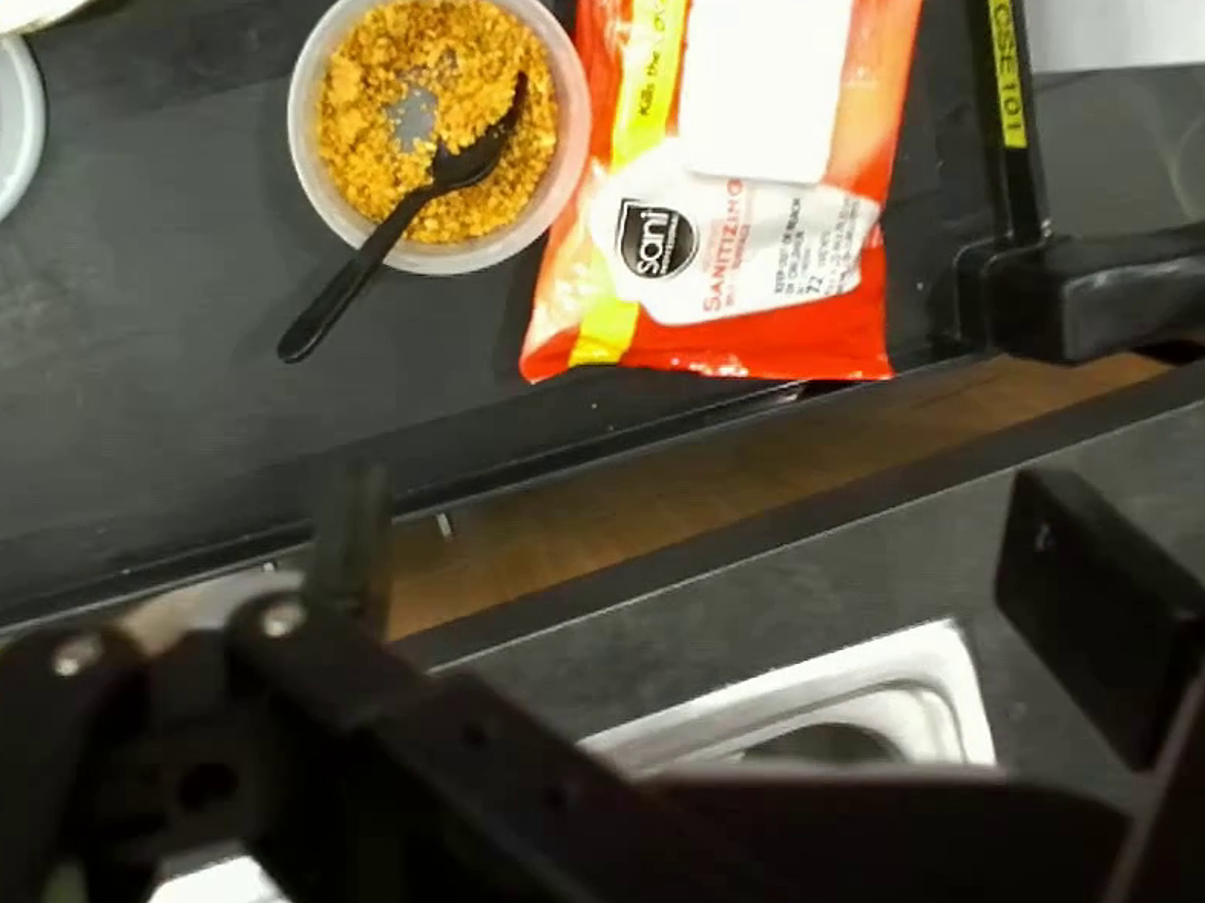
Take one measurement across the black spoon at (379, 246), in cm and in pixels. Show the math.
Real span ≈ 15.1 cm
Endpoints: (278, 348), (525, 101)
Span in the image = √((525 - 278)² + (348 - 101)²) = 349 px
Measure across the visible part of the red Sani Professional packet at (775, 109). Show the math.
Real span ≈ 12.9 cm
Endpoints: (592, 92), (901, 121)
Span in the image = √((901 - 592)² + (121 - 92)²) = 310 px
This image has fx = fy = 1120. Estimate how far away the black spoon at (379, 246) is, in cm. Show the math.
Depth = focal length · real span / span in the image = 1120 · 15.1 / 349 = 48.5 cm
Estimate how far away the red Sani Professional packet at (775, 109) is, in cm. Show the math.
Depth = focal length · real span / span in the image = 1120 · 12.9 / 310 = 46.6 cm
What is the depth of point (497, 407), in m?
0.518
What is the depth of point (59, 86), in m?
0.458
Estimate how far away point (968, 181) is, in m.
0.521
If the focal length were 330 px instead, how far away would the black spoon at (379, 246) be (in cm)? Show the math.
Depth = focal length · real span / span in the image = 330 · 15.1 / 349 = 14.3 cm
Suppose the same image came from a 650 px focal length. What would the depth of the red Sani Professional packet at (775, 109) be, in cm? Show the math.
Depth = focal length · real span / span in the image = 650 · 12.9 / 310 = 27.0 cm
